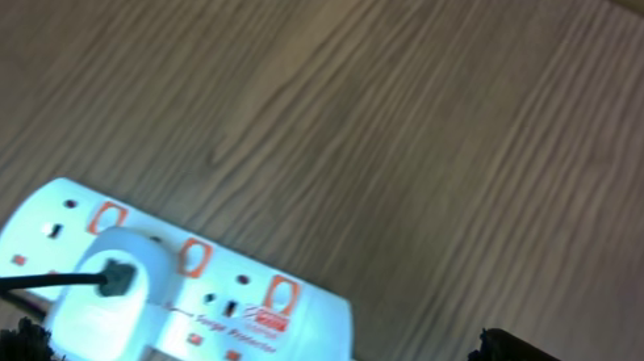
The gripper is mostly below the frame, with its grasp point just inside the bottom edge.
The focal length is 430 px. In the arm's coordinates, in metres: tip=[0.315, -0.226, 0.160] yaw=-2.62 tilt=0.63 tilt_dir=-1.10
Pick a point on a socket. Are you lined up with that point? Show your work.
Socket: at (256, 322)
Spot straight below the gripper: (261, 309)
Gap right in the image: about -0.003 m
Gap up in the image: about -0.007 m
Image right, in the arm's axes = (cos(yaw), sin(yaw)) = (cos(-2.62), sin(-2.62)) = (-0.867, -0.498)
Image up, in the arm's axes = (-sin(yaw), cos(yaw)) = (0.498, -0.867)
Move = gap right * image right + gap up * image up = -0.003 * (-0.867, -0.498) + (-0.007) * (0.498, -0.867) = (-0.001, 0.008) m
Goal = tip + move = (0.315, -0.226) + (-0.001, 0.008) = (0.314, -0.218) m
Length of the move = sqrt((-0.001)^2 + 0.008^2) = 0.008 m
Lined up (within 0.02 m)? 0.008 < 0.02, so yes
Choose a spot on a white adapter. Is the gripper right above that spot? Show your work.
White adapter: at (112, 303)
Spot straight below the gripper: (261, 309)
Gap right in the image: about -0.072 m
Gap up in the image: about 0.003 m
Image right, in the arm's axes = (cos(yaw), sin(yaw)) = (cos(-2.62), sin(-2.62)) = (-0.867, -0.498)
Image up, in the arm's axes = (-sin(yaw), cos(yaw)) = (0.498, -0.867)
Move = gap right * image right + gap up * image up = -0.072 * (-0.867, -0.498) + 0.003 * (0.498, -0.867) = (0.064, 0.033) m
Goal = tip + move = (0.315, -0.226) + (0.064, 0.033) = (0.379, -0.193) m
Length of the move = sqrt(0.064^2 + 0.033^2) = 0.072 m
Lined up (within 0.02 m)? 0.072 >= 0.02, so no
